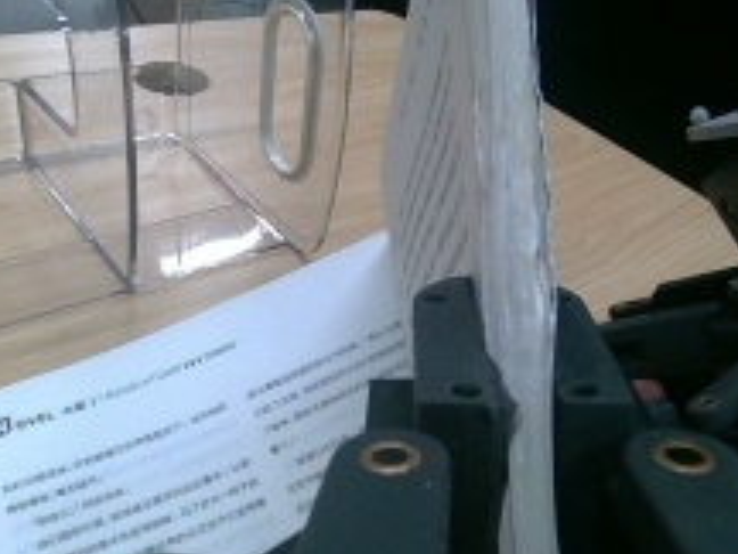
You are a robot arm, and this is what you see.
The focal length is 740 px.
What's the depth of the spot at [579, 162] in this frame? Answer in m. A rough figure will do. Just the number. 0.50
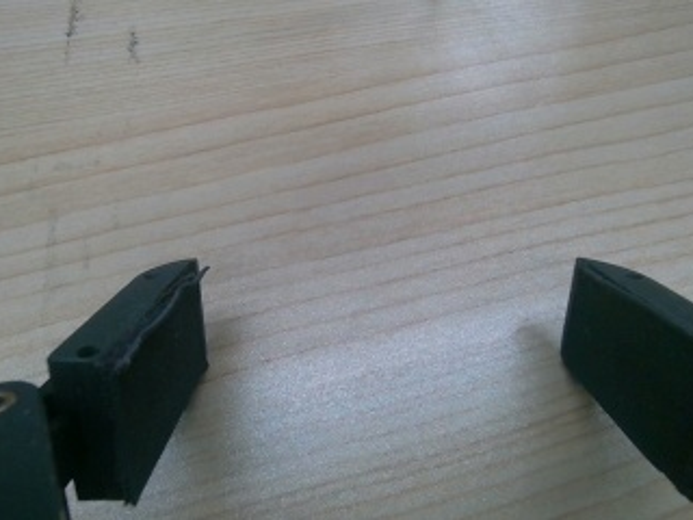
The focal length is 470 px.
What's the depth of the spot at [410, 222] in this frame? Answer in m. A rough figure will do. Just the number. 0.12
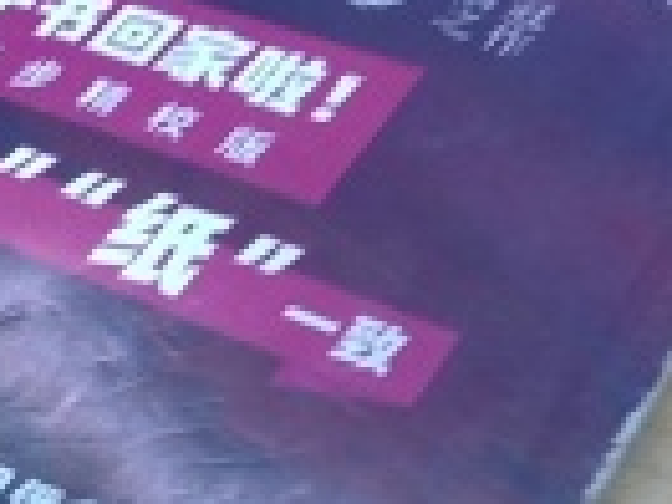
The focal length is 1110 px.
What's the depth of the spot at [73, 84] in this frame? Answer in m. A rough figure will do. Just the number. 0.14
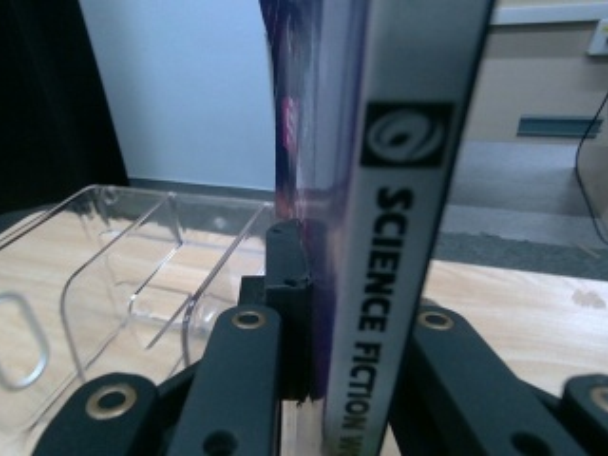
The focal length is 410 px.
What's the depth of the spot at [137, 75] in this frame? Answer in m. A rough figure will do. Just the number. 1.58
